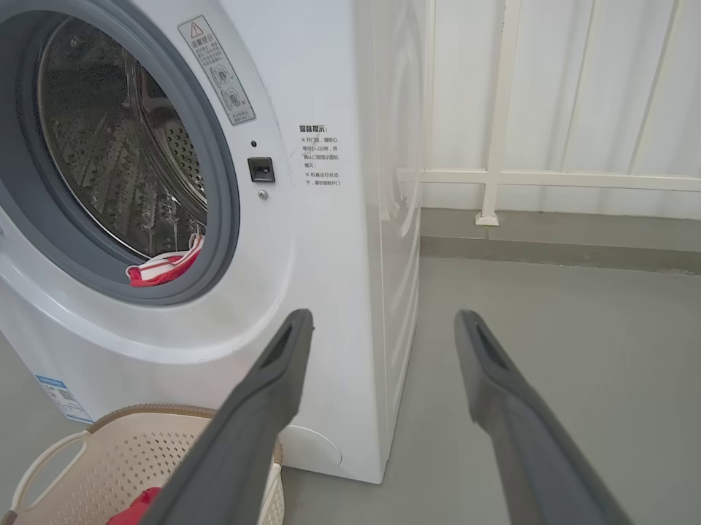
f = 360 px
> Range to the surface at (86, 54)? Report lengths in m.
0.608 m
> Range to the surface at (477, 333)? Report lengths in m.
0.093 m
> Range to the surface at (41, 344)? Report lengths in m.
0.535 m
